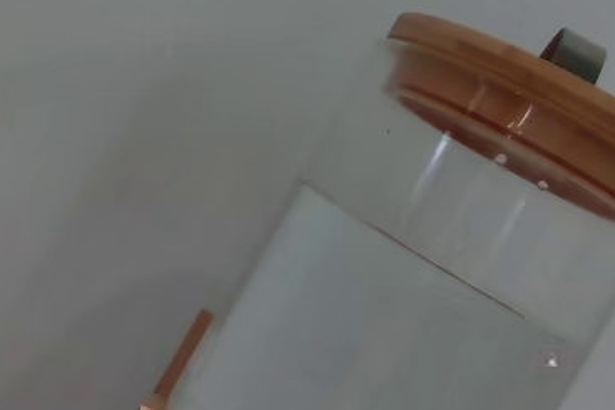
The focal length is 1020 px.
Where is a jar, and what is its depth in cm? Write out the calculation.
Pixel: (480, 203)
Endpoints: (284, 217), (568, 387)
Span in the image = sqrt((568 - 284)^2 + (387 - 217)^2) = 331 px
Real span: about 13.3 cm
Depth = focal length * real span / span in the image = 1020 * 13.3 / 331 = 41.0 cm
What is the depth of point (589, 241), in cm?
40.5
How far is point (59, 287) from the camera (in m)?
0.550
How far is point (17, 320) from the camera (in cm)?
54.6
